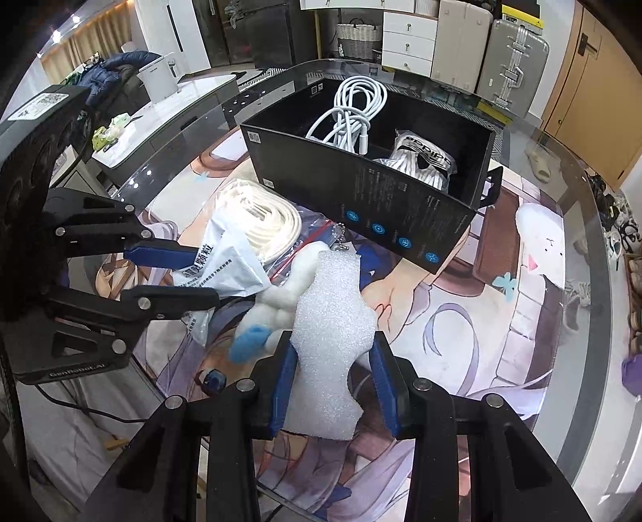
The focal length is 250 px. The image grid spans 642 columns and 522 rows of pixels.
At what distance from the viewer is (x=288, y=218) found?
7.10 inches

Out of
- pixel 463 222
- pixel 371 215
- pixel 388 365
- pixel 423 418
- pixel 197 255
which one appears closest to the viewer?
pixel 423 418

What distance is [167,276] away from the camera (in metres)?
0.181

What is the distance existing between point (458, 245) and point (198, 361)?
0.727 feet

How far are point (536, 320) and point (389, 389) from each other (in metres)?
0.168

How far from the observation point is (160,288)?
0.363 ft

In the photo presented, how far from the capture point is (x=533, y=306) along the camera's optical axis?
15.8cm

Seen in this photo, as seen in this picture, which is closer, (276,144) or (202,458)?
(202,458)

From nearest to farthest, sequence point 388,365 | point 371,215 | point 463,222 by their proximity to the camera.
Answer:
point 388,365 → point 463,222 → point 371,215

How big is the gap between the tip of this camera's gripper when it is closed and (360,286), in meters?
0.056

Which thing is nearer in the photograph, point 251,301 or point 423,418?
point 423,418

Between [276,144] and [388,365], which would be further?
[276,144]

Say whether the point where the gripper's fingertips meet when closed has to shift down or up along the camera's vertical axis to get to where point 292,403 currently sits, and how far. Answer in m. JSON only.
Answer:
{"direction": "down", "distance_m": 0.023}

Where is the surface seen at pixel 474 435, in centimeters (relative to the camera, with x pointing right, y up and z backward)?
(4.8, -5.4, -6.1)

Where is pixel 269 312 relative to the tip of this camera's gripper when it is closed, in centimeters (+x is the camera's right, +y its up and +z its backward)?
(-4.0, 1.5, -1.7)

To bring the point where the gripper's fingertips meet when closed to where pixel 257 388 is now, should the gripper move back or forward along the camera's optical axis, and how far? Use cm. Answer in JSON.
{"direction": "back", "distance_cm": 5.2}

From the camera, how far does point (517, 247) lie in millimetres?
183

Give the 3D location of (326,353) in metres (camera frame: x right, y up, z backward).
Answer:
(-0.003, -0.034, -0.107)

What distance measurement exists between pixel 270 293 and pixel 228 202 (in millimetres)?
98

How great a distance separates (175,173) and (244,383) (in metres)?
0.326

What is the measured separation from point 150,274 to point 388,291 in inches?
8.19

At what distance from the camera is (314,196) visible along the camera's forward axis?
183mm

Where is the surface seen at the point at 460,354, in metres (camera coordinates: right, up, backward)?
(0.087, -0.053, -0.148)

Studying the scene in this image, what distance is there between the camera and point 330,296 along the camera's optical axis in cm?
11.7

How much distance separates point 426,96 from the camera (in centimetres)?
119.7

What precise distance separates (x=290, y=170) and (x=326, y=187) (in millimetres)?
33

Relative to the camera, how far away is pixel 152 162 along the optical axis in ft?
0.916
